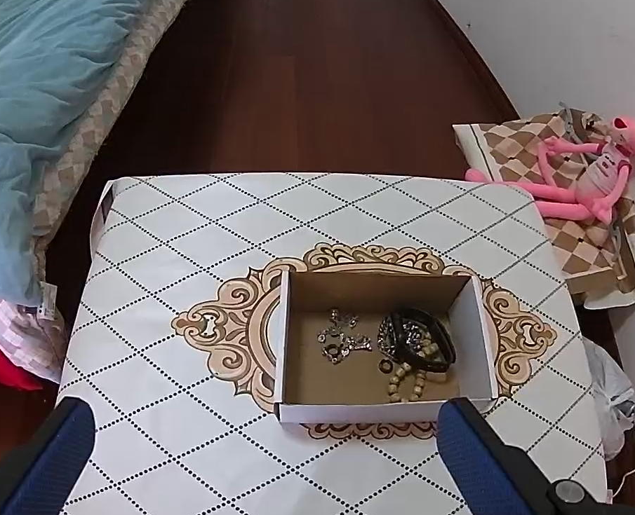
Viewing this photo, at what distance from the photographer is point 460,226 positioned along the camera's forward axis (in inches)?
20.03

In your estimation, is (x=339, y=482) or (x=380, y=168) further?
(x=380, y=168)

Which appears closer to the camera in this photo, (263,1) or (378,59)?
(378,59)

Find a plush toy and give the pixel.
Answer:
[582, 172]

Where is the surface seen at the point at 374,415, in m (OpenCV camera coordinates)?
(0.049, 0.129, 0.336)

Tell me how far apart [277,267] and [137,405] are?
0.204 metres

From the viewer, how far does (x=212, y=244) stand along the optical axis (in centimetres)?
47.4

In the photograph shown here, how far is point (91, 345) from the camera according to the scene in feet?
1.284

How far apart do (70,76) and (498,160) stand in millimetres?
871

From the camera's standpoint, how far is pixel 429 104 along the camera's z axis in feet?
4.663

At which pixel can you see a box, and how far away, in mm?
(382, 408), 316 mm

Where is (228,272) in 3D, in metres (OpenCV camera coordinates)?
(-0.095, 0.016, 0.453)

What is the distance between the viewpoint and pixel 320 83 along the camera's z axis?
1.449m

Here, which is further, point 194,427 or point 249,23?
point 249,23

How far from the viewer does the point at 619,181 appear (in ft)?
2.350

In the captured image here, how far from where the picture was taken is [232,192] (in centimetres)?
52.0

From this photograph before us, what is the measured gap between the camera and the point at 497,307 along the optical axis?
44.7 cm

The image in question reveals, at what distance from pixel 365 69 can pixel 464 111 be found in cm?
40.4

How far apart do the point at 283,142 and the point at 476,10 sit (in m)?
1.041
